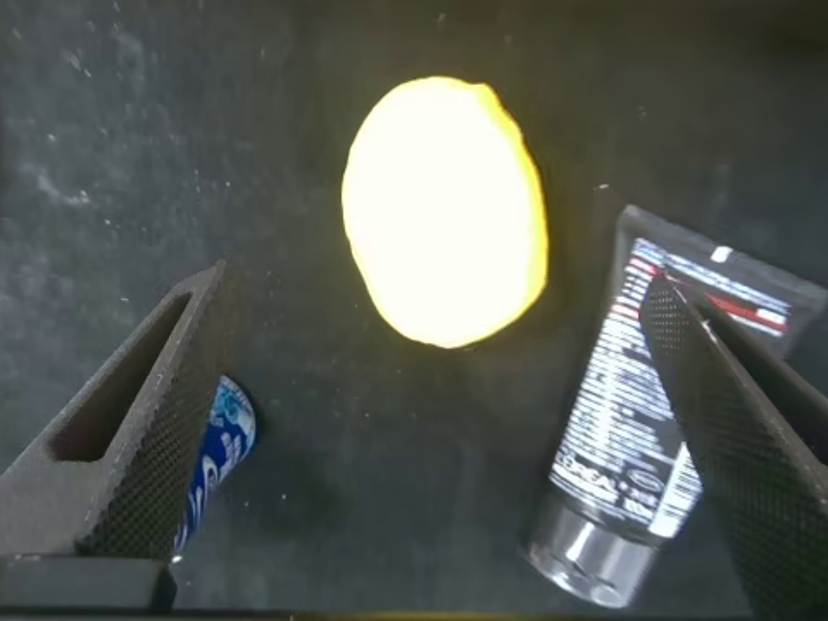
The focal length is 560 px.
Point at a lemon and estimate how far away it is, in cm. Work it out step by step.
Pixel: (444, 207)
Edges: (402, 83), (486, 337)
Size in the image = √((486 − 402)² + (337 − 83)²) = 268 px
Physical size ≈ 7.6 cm
Distance = focal length × physical size ÷ size in the image = 560 × 7.6 ÷ 268 = 15.9 cm
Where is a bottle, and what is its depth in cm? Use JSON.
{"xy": [219, 449], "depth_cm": 20.7}
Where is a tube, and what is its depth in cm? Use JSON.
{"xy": [659, 430], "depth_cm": 18.3}
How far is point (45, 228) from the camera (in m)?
0.22
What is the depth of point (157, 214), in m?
0.21
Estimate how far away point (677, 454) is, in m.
0.18
